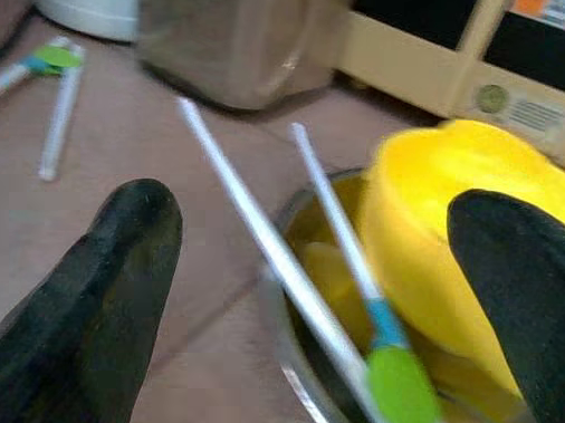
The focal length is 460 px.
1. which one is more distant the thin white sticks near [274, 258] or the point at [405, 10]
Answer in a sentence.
Of the pair the thin white sticks near [274, 258] and the point at [405, 10], the one farther out is the point at [405, 10].
